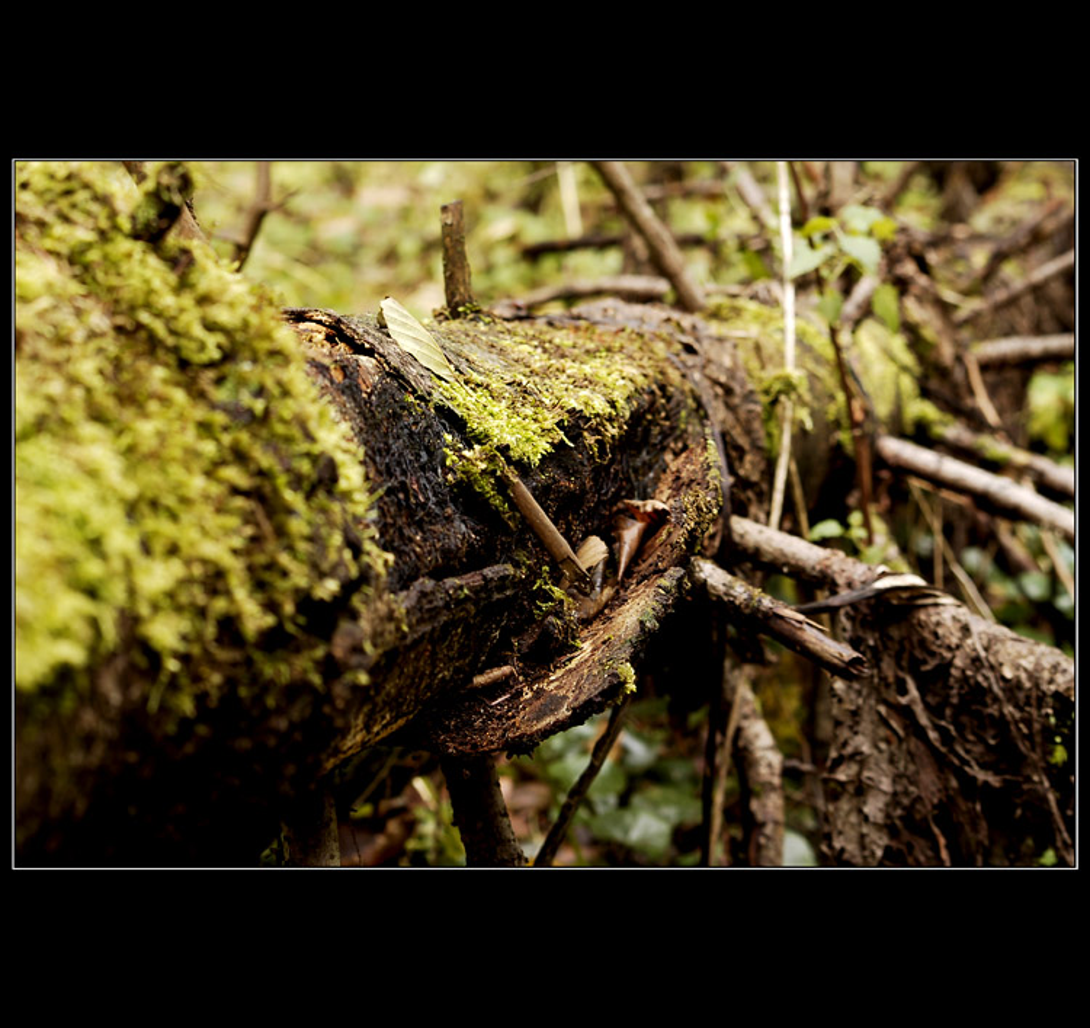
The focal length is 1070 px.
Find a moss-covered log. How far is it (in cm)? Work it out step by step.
Position in the image: (407, 543)
Endpoints: (15, 477), (1061, 666)
Apparent span = √((1061 - 15)² + (666 - 477)²) = 1063 px
Actual span ≈ 65.0 cm
Distance from the camera = focal length × actual span / apparent span = 1070 × 65.0 / 1063 = 65.4 cm
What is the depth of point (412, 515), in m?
0.706
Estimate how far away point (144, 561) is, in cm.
57.6
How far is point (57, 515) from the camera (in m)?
0.559
